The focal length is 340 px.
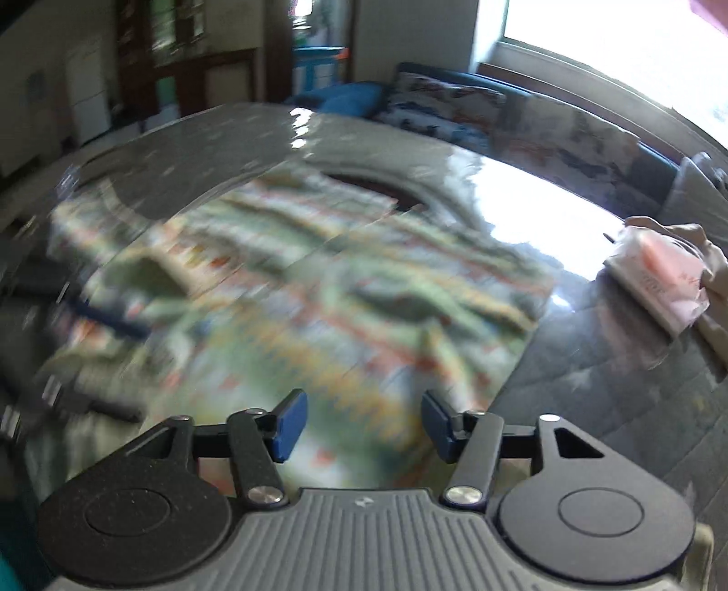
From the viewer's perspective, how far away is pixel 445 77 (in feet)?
4.954

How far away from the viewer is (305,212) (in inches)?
12.64

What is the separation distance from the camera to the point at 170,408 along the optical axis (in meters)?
0.160

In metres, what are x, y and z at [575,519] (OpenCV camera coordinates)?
(0.037, 0.036, 0.043)

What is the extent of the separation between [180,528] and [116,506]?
1.5 centimetres

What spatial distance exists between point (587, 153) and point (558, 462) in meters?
1.791

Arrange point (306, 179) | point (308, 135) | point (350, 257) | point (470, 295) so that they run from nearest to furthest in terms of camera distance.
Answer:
point (470, 295)
point (350, 257)
point (306, 179)
point (308, 135)

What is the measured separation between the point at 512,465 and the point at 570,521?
0.100 meters

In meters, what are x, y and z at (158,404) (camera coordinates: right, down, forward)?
(-0.115, 0.050, 0.159)

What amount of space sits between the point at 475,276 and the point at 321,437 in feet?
0.593

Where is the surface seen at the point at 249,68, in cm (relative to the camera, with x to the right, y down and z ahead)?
(-95.0, -203.2, 212.6)

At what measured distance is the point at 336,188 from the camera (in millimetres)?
361

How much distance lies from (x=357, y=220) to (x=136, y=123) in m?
4.566

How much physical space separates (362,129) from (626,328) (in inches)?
20.25

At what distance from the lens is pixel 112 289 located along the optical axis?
215mm

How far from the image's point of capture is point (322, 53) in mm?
2717

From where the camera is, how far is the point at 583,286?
0.280 m

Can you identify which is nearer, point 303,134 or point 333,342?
point 333,342

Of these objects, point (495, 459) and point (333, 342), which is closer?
point (495, 459)

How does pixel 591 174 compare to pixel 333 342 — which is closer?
pixel 333 342

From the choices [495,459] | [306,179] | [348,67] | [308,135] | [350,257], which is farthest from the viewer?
[348,67]

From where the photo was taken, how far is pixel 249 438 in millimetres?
80

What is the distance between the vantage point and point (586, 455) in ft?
0.219
